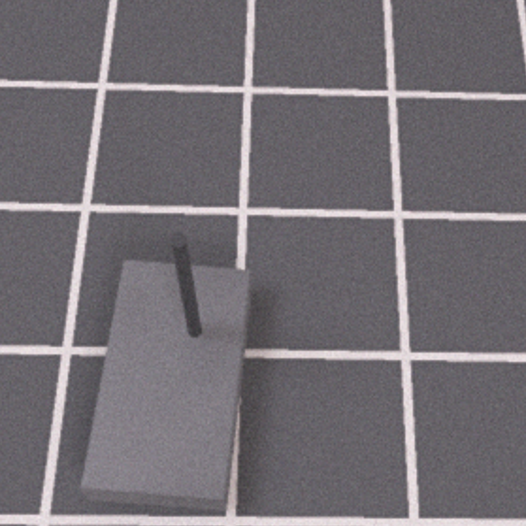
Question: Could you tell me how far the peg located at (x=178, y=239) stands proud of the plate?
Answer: Approx. 5.3 cm.

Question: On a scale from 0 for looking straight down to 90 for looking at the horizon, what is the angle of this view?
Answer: Approx. 30°.

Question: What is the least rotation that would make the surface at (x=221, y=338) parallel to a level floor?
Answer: Approx. 0°.

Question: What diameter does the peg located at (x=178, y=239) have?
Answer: Approx. 0.4 cm.

